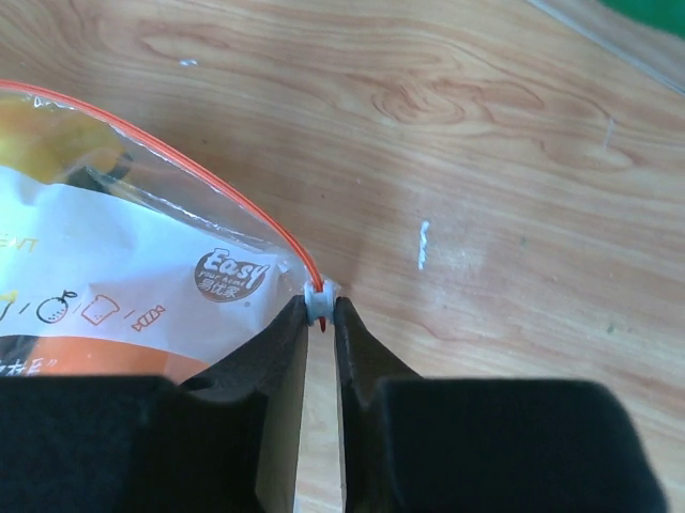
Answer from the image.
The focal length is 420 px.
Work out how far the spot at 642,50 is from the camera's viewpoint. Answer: 17.8 cm
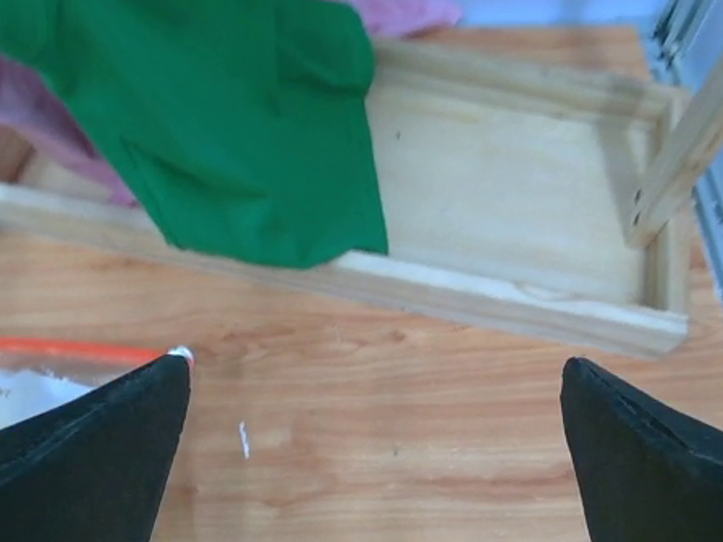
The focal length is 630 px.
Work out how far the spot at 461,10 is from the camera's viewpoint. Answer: 65.2 cm
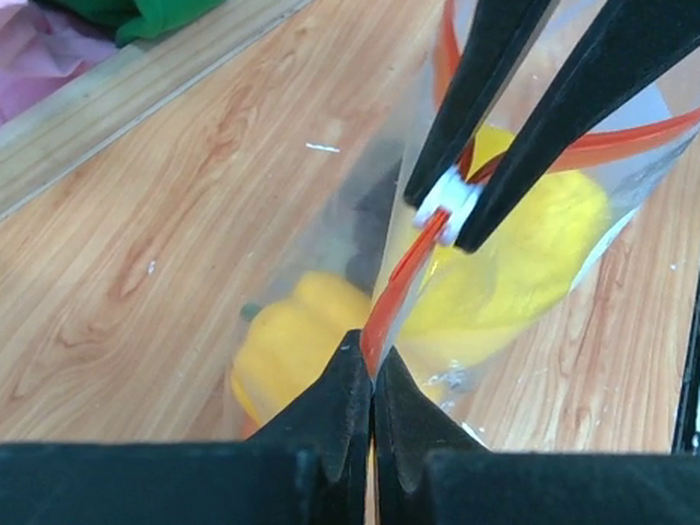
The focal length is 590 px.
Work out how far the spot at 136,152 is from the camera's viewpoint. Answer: 44.6 cm
